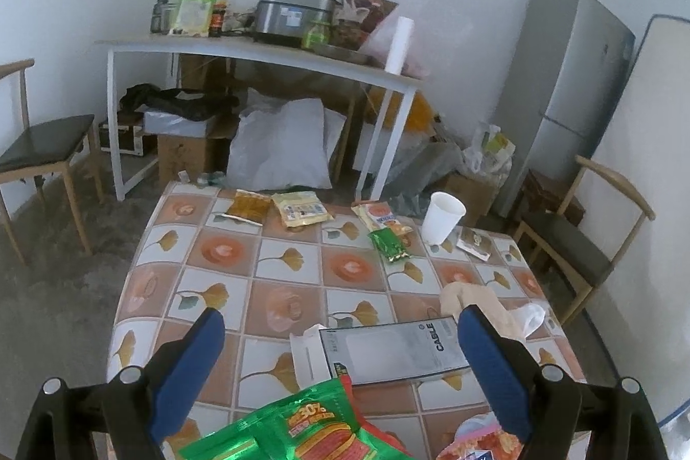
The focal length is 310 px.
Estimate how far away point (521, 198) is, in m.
1.59
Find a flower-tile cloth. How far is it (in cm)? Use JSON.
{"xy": [248, 269], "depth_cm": 43.0}
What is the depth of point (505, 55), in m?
1.82
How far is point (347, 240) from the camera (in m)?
0.54
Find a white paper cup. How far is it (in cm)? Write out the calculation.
Location: (440, 216)
Endpoints: (422, 238), (454, 196)
Apparent span = √((454 − 422)² + (238 − 196)²) = 53 px
True span ≈ 10.4 cm
Depth = focal length × true span / apparent span = 310 × 10.4 / 53 = 60.8 cm
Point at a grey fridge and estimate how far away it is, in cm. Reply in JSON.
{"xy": [571, 96], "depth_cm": 138.1}
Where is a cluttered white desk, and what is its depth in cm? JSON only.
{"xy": [257, 49], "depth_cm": 81.9}
